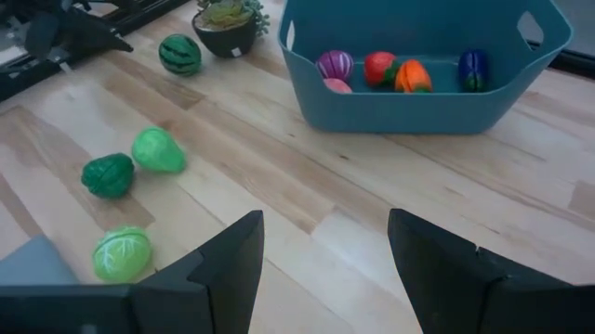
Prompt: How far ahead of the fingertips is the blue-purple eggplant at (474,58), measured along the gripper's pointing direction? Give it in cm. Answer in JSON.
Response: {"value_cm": 32.8}

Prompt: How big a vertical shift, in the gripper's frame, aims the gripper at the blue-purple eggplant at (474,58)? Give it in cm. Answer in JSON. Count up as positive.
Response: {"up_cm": 5.3}

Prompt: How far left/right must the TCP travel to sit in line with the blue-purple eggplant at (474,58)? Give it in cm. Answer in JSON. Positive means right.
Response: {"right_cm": 22.3}

